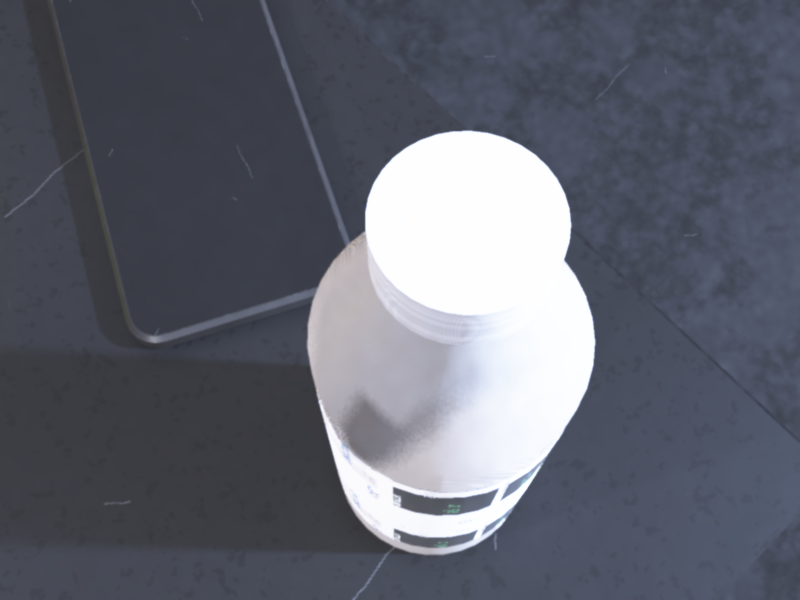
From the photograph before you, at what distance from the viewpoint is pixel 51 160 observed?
325 mm

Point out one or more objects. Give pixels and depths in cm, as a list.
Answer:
- bottle (448,344): 15.0 cm

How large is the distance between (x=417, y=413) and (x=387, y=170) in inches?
1.75

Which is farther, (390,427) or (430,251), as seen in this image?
(390,427)

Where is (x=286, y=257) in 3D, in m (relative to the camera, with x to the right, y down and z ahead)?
(-0.036, -0.014, 0.302)

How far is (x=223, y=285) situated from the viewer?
0.979 feet

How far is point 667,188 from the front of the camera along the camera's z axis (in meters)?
1.035

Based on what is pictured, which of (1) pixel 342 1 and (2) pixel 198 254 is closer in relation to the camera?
(2) pixel 198 254

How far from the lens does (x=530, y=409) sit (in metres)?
0.167

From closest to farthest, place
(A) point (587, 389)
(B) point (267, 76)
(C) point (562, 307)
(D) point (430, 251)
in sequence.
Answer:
(D) point (430, 251), (C) point (562, 307), (A) point (587, 389), (B) point (267, 76)

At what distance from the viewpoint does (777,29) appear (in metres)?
1.116

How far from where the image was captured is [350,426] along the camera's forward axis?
17.5 cm

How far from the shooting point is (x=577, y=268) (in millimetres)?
310

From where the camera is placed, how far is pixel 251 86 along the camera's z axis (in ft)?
1.072

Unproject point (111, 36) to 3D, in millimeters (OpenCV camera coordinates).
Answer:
(-102, -93, 335)

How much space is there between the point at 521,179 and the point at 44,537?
7.95 inches

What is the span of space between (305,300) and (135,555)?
0.091 m

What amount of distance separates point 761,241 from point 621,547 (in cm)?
81.3
